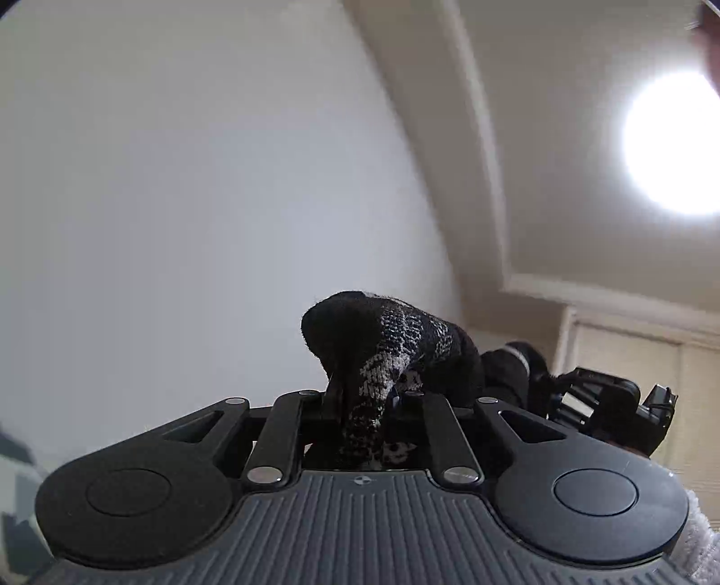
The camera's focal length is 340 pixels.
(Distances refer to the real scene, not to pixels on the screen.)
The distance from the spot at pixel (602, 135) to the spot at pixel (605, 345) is 1.557 m.
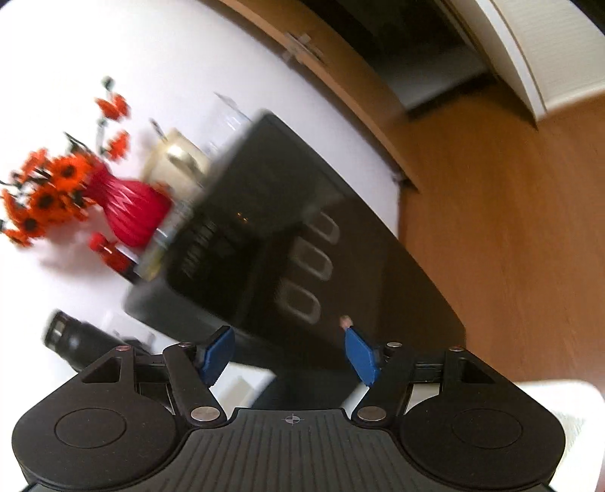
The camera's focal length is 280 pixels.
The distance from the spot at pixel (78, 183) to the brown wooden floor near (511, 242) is 1.139 m.
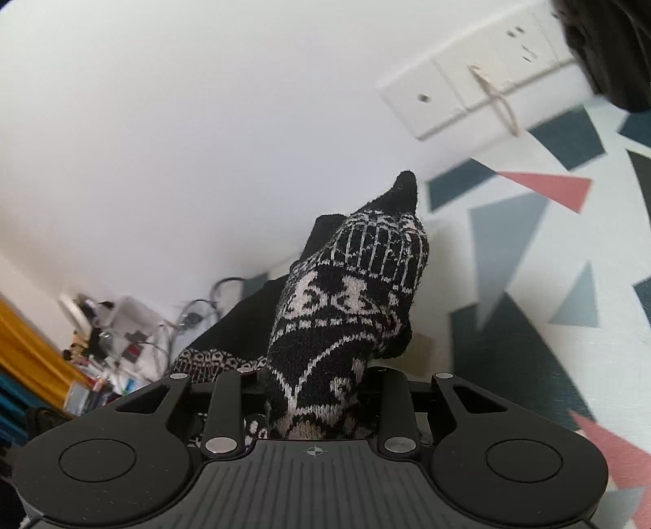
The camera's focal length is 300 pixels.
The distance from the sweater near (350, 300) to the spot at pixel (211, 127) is 0.444 m.
